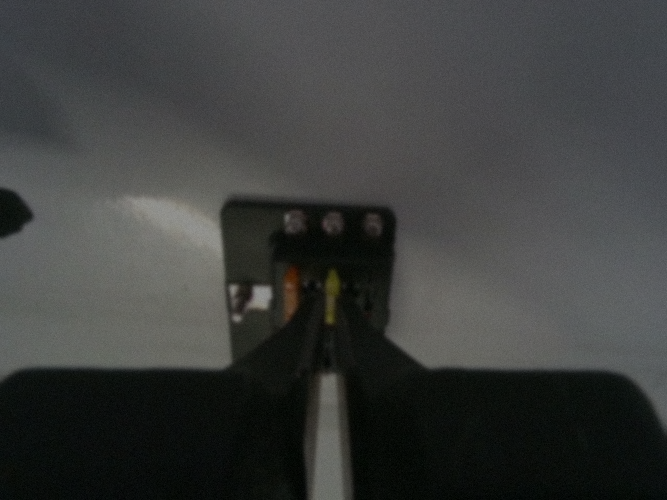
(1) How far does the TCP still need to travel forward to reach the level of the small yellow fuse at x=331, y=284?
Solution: 0.9 centimeters
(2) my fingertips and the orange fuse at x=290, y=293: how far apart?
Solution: 1.7 centimeters
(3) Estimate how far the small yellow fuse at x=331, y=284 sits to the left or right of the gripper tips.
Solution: 0.4 centimeters right
